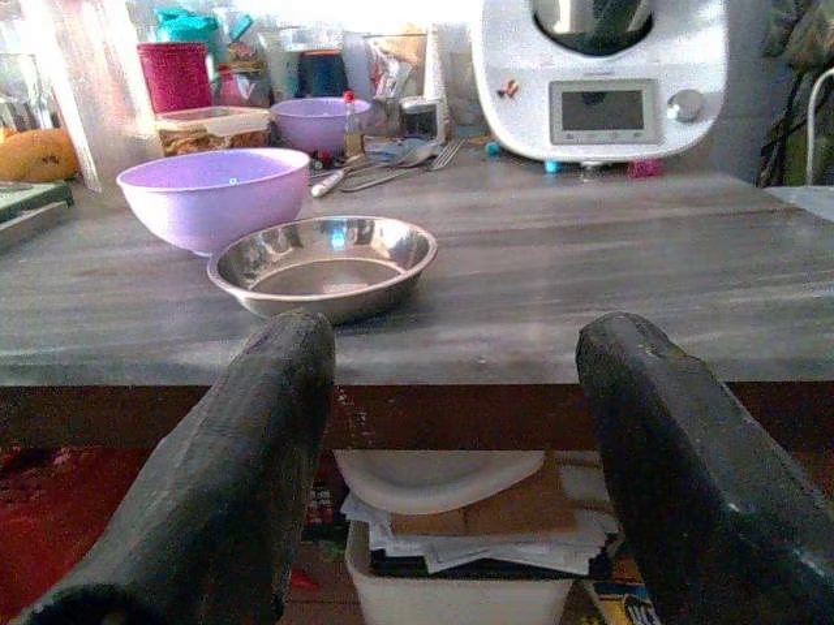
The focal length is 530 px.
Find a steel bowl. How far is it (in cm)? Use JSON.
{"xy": [345, 267], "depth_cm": 36.1}
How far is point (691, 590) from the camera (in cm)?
6.4
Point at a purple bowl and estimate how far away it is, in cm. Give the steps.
Pixel: (198, 201)
Opposite edges: (135, 215), (306, 186)
Apparent span = √((306 - 135)² + (215 - 186)²) = 173 px
Physical span ≈ 12.6 cm
Depth = focal length · physical span / apparent span = 530 · 12.6 / 173 = 38.6 cm
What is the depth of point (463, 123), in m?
0.86
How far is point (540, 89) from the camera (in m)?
0.63
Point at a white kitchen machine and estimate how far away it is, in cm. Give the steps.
Pixel: (587, 81)
Opposite edges: (476, 81), (725, 81)
Apparent span = 725 - 476 = 249 px
Physical span ≈ 28.5 cm
Depth = focal length · physical span / apparent span = 530 · 28.5 / 249 = 60.7 cm
